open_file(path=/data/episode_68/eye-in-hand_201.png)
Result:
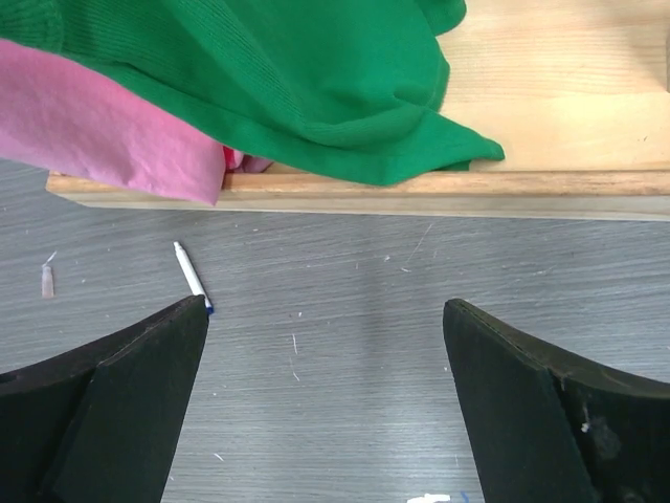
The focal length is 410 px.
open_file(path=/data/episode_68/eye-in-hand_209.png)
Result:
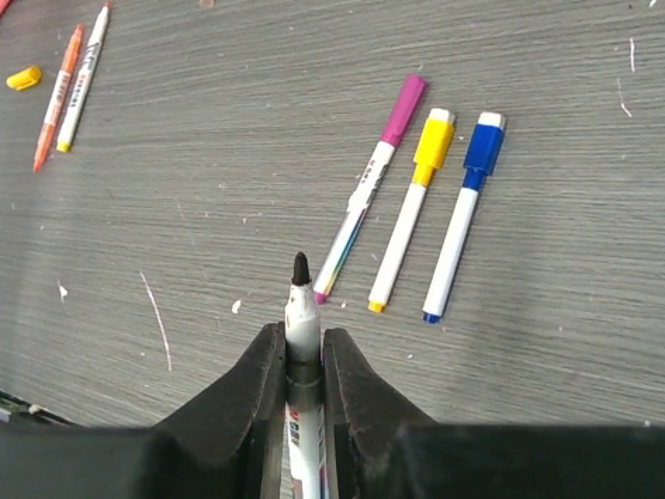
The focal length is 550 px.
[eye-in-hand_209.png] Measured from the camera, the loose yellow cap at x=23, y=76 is fifty-two centimetres away.
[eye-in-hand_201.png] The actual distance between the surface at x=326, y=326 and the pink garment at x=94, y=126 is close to twenty-two centimetres.
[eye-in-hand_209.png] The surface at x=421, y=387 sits twenty-nine centimetres from the camera.
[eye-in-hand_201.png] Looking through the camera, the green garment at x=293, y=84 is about twenty-two centimetres away.
